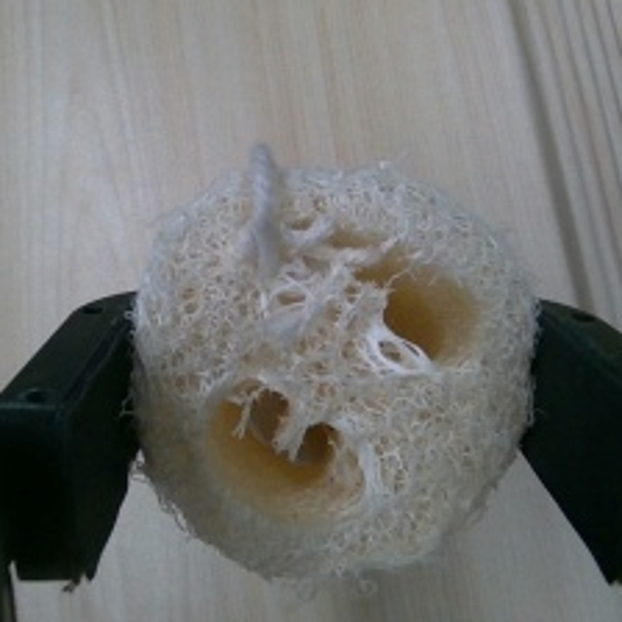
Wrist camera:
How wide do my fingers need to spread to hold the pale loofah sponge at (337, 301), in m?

0.048 meters.

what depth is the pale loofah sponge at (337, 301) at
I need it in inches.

2.8 inches.

